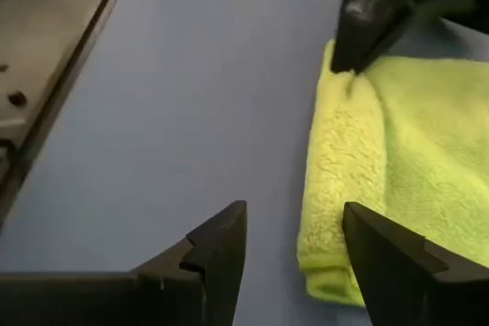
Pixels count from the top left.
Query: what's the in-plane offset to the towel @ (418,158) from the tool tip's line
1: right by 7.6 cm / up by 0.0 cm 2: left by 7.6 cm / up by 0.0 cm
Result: 1: right by 7.6 cm / up by 0.0 cm
